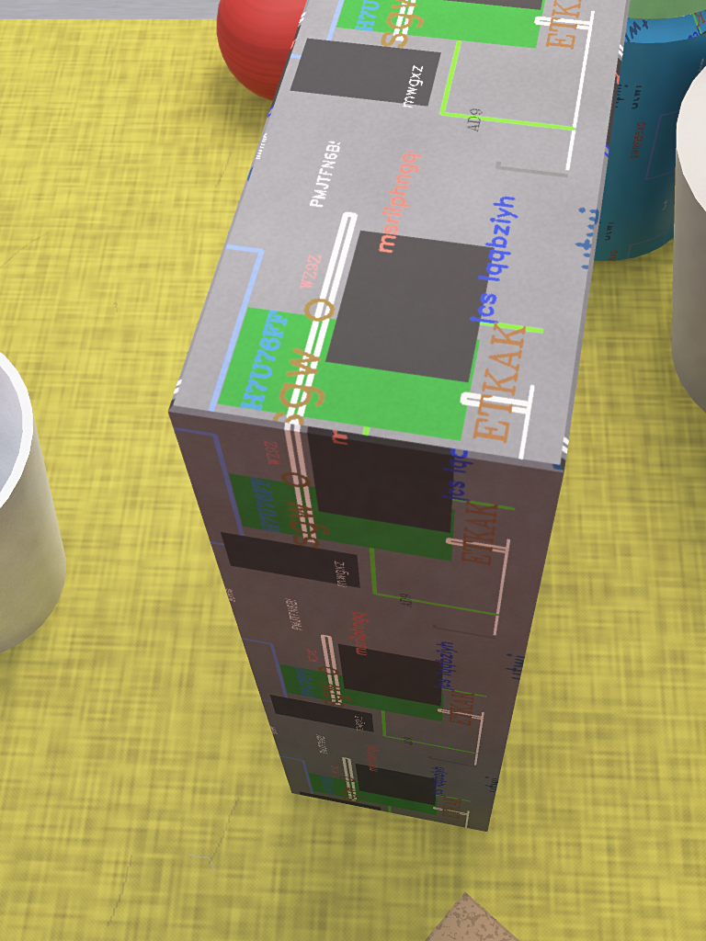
Query: What's the depth of the box seen at 402,380 in this frame?
A: 0.35 m
B: 0.19 m
C: 0.65 m
Result: B
Query: Let me know whether the point at 635,248 is farther from the camera than 0.2 m.
A: No
B: Yes
Result: B
Query: Find the depth of the point at 283,579.
A: 0.13 m
B: 0.07 m
C: 0.24 m
Result: C
Query: Compare the depth of the point at 501,708 and the point at 667,146; which is closer to the camera?
A: the point at 501,708
B: the point at 667,146
Result: A
